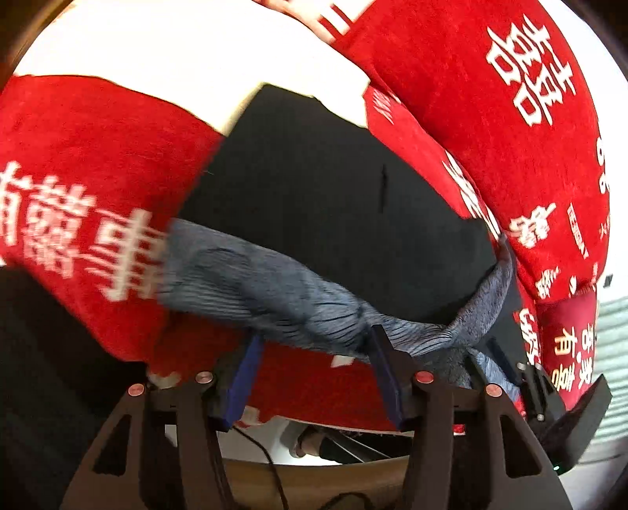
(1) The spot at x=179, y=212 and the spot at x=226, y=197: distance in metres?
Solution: 0.032 meters.
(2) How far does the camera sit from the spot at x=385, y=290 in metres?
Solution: 0.177 meters.
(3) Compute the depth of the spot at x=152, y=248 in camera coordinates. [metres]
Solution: 0.123 meters.
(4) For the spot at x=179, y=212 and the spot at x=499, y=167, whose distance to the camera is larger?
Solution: The spot at x=499, y=167.
